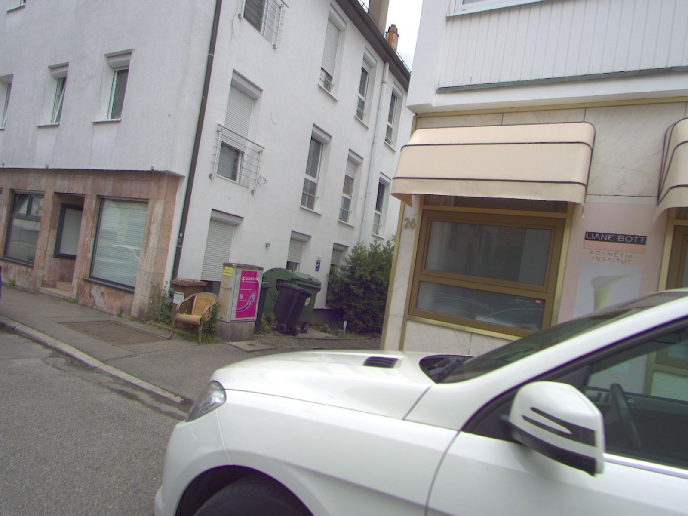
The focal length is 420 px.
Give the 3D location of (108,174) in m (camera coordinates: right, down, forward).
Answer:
(-4.97, -1.69, 8.89)

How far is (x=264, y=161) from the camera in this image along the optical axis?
10116mm

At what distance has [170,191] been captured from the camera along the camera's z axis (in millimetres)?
8032

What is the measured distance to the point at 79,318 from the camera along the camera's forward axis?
766cm

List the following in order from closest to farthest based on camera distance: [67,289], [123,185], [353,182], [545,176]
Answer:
[545,176], [123,185], [67,289], [353,182]

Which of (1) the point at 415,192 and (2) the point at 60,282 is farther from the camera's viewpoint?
(2) the point at 60,282

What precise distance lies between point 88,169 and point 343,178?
22.7ft

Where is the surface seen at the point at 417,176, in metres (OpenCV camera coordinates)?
(0.78, -0.83, 4.55)

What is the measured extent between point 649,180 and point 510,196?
145cm

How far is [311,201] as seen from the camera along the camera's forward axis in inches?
506

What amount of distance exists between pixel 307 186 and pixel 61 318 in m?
7.04

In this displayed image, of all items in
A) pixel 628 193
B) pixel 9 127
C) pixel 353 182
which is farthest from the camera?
pixel 353 182

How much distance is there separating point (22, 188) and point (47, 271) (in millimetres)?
2404

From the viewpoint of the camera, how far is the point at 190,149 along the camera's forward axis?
26.9ft

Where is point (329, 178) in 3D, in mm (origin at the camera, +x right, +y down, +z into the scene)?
(-435, -2258, 12646)

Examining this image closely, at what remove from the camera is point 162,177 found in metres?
8.06

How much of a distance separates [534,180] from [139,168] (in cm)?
722

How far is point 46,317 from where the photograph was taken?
23.7ft

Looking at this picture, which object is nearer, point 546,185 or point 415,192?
point 546,185

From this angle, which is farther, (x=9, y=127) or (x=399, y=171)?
(x=9, y=127)

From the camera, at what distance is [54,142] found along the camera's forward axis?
9.89m

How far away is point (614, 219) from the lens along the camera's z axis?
4372 millimetres

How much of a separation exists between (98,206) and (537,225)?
28.4 ft
